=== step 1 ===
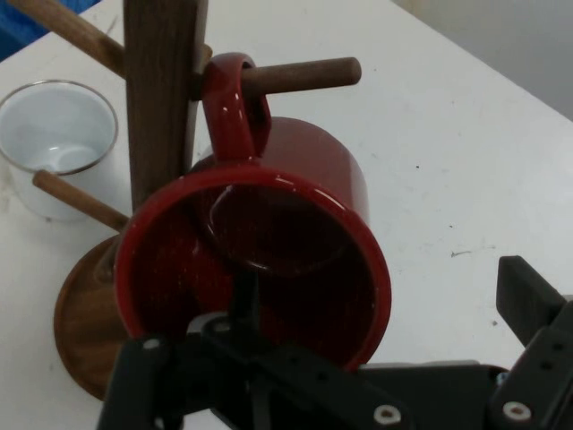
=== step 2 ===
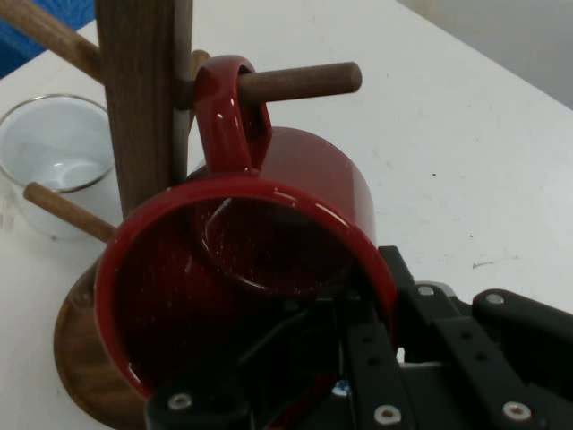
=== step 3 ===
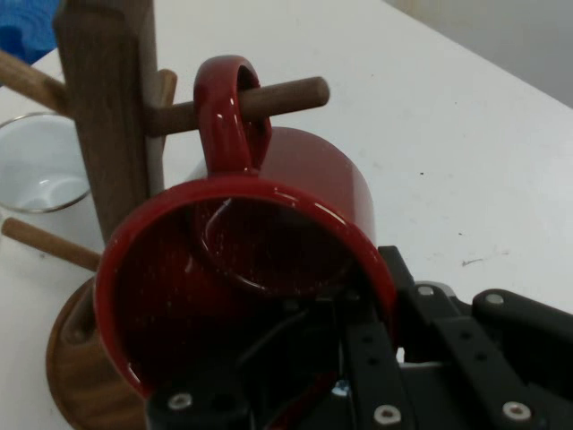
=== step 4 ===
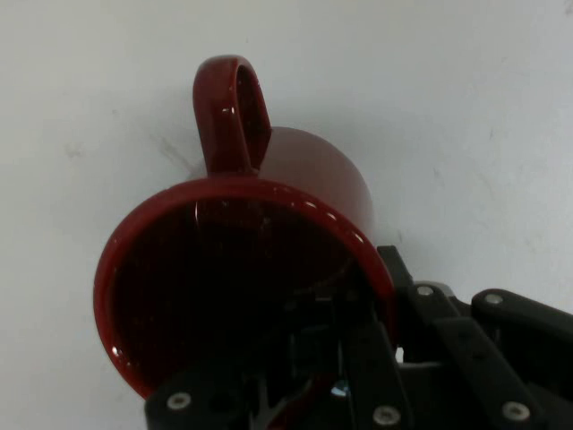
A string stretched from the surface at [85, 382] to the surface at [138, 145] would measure 14cm.
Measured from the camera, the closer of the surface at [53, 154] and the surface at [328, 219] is the surface at [328, 219].
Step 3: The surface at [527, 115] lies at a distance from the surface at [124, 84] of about 58cm.
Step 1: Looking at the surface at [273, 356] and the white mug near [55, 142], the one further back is the white mug near [55, 142].
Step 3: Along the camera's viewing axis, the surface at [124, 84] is 17cm out.
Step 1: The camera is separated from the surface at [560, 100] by 106cm.
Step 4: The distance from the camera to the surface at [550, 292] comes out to 26cm.
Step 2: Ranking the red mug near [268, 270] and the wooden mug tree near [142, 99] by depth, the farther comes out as the red mug.
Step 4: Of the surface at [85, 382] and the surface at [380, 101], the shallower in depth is the surface at [380, 101].
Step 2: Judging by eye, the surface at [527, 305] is 14cm from the camera.
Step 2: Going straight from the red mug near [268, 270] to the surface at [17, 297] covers 25cm.
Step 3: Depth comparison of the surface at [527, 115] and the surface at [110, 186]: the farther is the surface at [527, 115].
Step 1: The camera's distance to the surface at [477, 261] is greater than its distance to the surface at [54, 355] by 15cm.
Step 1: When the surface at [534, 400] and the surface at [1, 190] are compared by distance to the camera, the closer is the surface at [534, 400].
